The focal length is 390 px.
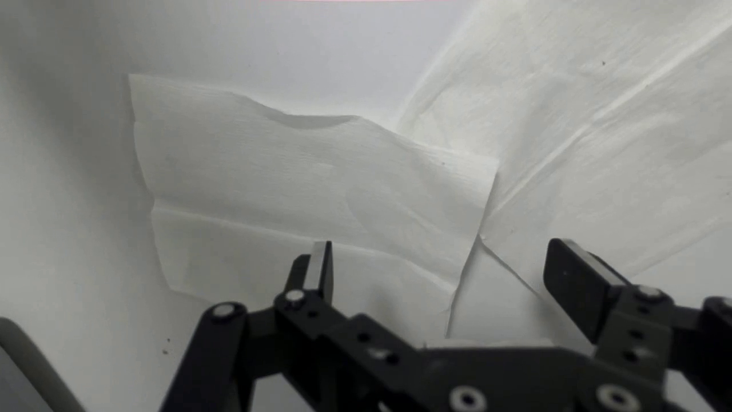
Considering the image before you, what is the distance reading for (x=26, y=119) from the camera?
241 mm

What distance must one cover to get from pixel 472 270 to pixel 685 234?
0.340 feet

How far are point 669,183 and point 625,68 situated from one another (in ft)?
0.200

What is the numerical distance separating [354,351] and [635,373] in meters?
0.056

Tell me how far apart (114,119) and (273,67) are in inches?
4.21

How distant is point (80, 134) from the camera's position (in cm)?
23.8

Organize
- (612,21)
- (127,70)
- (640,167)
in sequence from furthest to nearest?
(127,70)
(640,167)
(612,21)

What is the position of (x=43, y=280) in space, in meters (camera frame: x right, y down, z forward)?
(-0.256, 0.061, 0.316)

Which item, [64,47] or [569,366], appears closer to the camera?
[569,366]

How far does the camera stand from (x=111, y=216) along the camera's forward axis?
266mm

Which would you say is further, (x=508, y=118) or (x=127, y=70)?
(x=127, y=70)

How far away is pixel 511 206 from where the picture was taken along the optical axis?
200 millimetres

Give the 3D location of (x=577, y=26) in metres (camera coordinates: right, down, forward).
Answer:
(0.088, -0.073, 0.159)

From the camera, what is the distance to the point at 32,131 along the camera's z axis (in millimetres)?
244

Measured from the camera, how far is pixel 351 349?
0.283ft

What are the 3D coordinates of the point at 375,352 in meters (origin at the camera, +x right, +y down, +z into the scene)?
(0.003, 0.032, 0.085)

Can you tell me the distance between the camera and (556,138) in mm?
181

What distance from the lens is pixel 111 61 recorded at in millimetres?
210

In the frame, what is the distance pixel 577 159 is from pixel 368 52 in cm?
11.0

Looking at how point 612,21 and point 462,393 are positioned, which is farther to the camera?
point 612,21

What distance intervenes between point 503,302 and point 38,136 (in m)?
0.305

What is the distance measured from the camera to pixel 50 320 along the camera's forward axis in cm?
34.3

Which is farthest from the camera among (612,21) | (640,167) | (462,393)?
(640,167)
